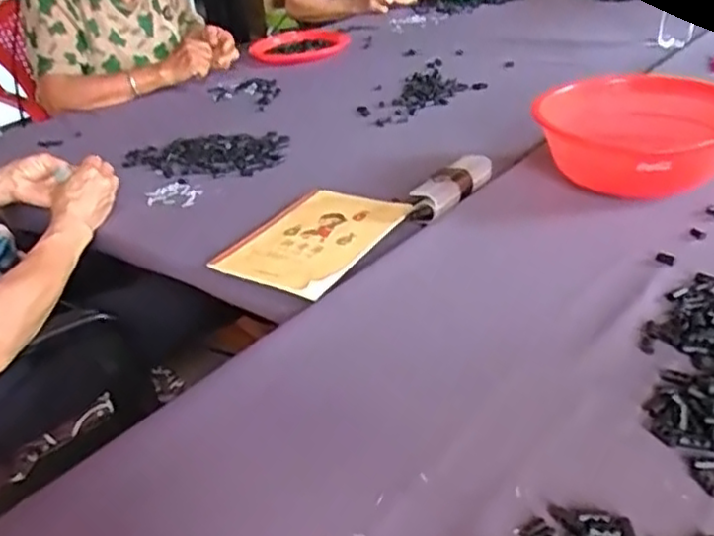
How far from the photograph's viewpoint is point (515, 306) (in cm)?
63.7

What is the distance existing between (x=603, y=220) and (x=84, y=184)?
0.65 metres

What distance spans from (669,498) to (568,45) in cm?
128.6

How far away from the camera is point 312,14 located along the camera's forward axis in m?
2.18

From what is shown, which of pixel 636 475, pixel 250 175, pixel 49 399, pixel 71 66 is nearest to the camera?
pixel 636 475

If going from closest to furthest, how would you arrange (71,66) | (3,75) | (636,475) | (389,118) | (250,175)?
1. (636,475)
2. (250,175)
3. (389,118)
4. (71,66)
5. (3,75)

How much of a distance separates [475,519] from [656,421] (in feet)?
0.52

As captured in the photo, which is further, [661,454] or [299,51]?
[299,51]

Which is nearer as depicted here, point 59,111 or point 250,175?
point 250,175

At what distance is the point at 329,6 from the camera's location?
2.18 m

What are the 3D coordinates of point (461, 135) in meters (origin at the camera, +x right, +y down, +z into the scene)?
(0.175, -0.221, 1.137)

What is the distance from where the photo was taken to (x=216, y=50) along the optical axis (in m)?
1.50

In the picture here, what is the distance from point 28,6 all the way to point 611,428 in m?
1.42

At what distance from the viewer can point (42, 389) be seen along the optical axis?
79.1 cm

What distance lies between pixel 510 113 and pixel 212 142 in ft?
1.70

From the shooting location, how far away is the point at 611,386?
53.4 cm

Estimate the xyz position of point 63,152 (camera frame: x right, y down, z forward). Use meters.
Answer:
(-0.521, -0.205, 1.199)

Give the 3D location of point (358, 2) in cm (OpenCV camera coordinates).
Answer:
(0.6, -84.9, 216.4)

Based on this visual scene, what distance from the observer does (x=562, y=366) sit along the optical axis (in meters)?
0.56

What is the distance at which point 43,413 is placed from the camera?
0.80 m

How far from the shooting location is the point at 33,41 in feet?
4.55

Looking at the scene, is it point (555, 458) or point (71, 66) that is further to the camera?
point (71, 66)

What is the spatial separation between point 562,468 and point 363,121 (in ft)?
2.69
